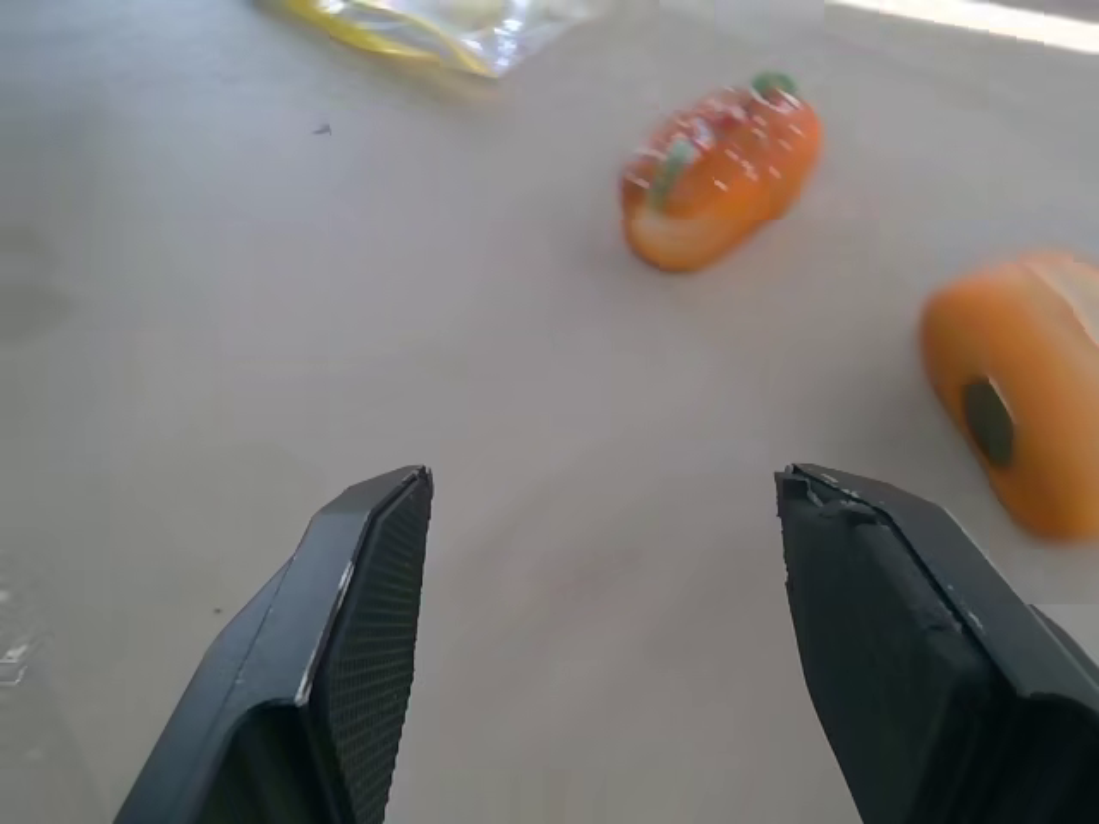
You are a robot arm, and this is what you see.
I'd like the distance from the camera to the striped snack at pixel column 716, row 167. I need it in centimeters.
19.6 cm
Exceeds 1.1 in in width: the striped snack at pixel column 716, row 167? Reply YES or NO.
YES
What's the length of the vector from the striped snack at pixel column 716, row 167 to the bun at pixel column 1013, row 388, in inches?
3.9 in
